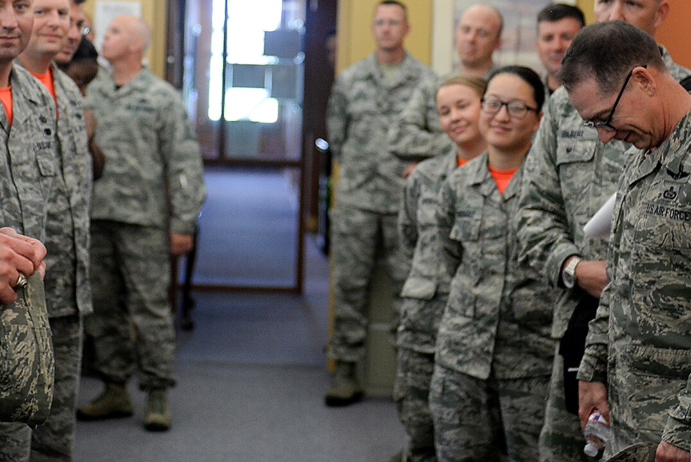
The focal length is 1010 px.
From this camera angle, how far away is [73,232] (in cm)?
288

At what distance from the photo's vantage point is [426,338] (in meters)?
3.05

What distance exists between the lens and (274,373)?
532cm

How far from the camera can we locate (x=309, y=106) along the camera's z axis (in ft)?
23.5

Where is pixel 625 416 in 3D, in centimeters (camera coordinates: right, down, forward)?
(54, 36, 201)

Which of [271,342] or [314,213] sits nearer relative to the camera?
[271,342]

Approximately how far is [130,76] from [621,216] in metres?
2.98

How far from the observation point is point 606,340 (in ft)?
7.08

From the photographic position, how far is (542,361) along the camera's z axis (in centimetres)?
262

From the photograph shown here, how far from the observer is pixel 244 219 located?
953 centimetres

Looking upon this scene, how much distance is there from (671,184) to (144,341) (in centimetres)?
290

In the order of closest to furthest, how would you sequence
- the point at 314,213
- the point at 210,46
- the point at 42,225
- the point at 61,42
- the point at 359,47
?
the point at 42,225 → the point at 61,42 → the point at 359,47 → the point at 210,46 → the point at 314,213

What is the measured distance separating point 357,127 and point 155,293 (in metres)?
1.38

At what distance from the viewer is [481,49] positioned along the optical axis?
14.3 feet

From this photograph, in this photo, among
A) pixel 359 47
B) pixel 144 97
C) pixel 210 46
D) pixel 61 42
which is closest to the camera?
pixel 61 42

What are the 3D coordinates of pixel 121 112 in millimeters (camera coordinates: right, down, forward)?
(-1004, -530, 4437)

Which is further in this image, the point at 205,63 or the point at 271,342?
the point at 205,63

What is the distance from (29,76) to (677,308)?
1.78m

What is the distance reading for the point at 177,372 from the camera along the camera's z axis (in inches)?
207

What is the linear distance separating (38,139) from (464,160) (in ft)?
4.29

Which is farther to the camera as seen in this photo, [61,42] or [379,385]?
[379,385]

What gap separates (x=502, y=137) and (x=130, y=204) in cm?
206

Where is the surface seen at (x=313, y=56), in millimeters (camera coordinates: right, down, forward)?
(-232, -1270, 7288)
